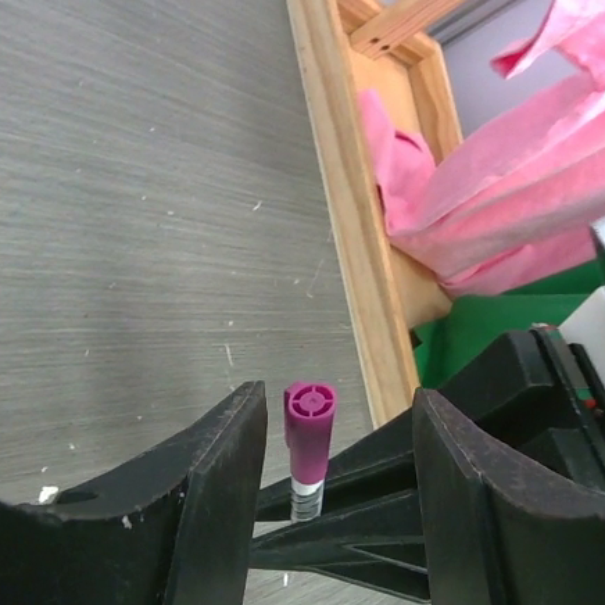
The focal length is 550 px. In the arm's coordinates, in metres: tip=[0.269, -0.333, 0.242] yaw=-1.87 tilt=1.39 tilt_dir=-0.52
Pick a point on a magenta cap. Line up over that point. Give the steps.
Magenta cap: at (310, 403)
Spot straight below the gripper: (16, 473)
Gap right in the picture ~ -0.015 m (measured in the arm's xy plane; from this camera angle, the point appears right of the landing spot)
Gap up in the picture ~ -0.006 m (measured in the arm's xy plane; from this camera angle, the point appears above the landing spot)
Picture right, in the arm's axes = (cos(yaw), sin(yaw)) = (cos(-1.87), sin(-1.87)) = (-0.295, -0.956)
Picture up, in the arm's axes = (-sin(yaw), cos(yaw)) = (0.956, -0.295)
Move = gap right * picture right + gap up * picture up = -0.015 * (-0.295, -0.956) + (-0.006) * (0.956, -0.295) = (-0.001, 0.016) m
Target = tip + move = (0.269, -0.333) + (-0.001, 0.016) = (0.268, -0.317) m
Distance to move = sqrt((-0.001)**2 + 0.016**2) = 0.016 m
Lined up to begin with (within 0.02 m)? 0.016 < 0.02, so yes
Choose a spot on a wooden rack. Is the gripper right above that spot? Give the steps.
Wooden rack: at (398, 299)
Spot straight below the gripper: (16, 473)
Gap right in the picture ~ 0.263 m
Gap up in the picture ~ 0.185 m
Picture right, in the arm's axes = (cos(yaw), sin(yaw)) = (cos(-1.87), sin(-1.87)) = (-0.295, -0.956)
Picture up, in the arm's axes = (-sin(yaw), cos(yaw)) = (0.956, -0.295)
Move = gap right * picture right + gap up * picture up = 0.263 * (-0.295, -0.956) + 0.185 * (0.956, -0.295) = (0.099, -0.306) m
Target = tip + move = (0.269, -0.333) + (0.099, -0.306) = (0.368, -0.639) m
Distance to move = sqrt(0.099**2 + (-0.306)**2) = 0.322 m
Lined up (within 0.02 m)? 0.322 >= 0.02, so no
